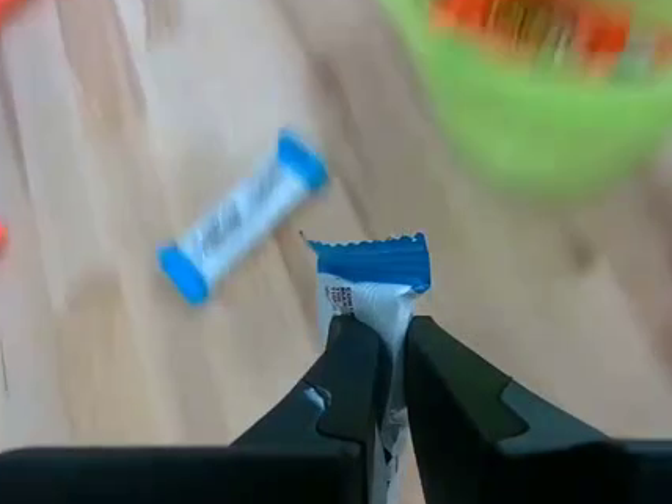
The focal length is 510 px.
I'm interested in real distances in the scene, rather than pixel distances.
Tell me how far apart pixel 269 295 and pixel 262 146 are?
0.276 ft

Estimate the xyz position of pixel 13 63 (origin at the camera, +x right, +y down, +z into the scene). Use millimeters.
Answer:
(-220, -128, 353)

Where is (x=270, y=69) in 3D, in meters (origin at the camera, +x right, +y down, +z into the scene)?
(-0.037, -0.105, 0.297)

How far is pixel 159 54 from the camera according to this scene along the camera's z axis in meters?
0.322

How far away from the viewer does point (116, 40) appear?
33.5cm

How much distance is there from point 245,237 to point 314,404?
19.8 centimetres

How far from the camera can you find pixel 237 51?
307 mm

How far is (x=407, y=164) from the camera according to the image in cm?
25.8

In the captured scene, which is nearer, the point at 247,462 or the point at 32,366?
the point at 247,462

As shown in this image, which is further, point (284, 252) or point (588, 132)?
point (284, 252)

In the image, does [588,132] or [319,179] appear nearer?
[588,132]

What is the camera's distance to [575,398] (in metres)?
0.208

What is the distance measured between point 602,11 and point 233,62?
0.647 feet

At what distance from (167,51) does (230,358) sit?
0.650 ft

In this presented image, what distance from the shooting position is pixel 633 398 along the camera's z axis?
0.665 ft

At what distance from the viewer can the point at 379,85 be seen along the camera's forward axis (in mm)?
276

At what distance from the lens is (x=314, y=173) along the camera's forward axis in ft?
0.853

